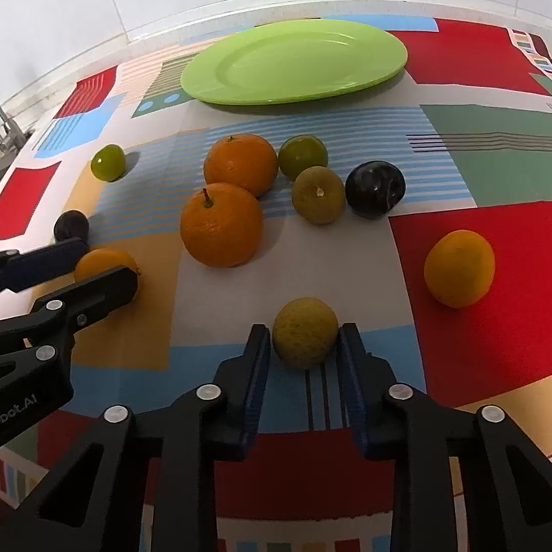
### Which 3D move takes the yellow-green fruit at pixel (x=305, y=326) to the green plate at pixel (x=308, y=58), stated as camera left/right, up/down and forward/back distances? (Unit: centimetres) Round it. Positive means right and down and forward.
0, -22, 16

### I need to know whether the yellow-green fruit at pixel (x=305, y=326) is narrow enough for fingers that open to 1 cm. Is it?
No.

